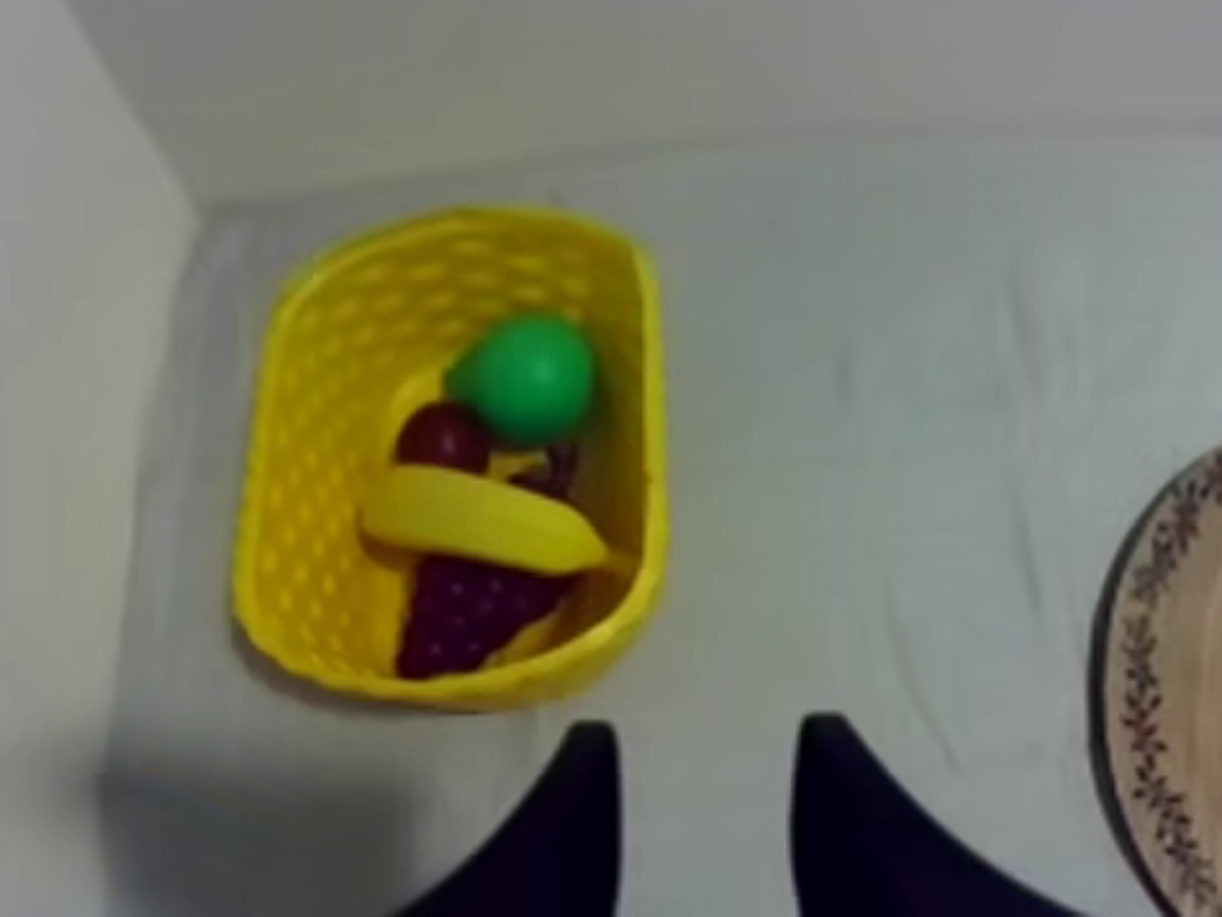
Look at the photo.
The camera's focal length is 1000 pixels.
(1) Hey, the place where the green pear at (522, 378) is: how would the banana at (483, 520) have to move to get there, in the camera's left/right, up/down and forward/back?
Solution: Right 0.4 inches, up 2.6 inches and forward 1.6 inches.
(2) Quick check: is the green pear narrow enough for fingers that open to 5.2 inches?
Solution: Yes.
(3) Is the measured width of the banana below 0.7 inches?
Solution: No.
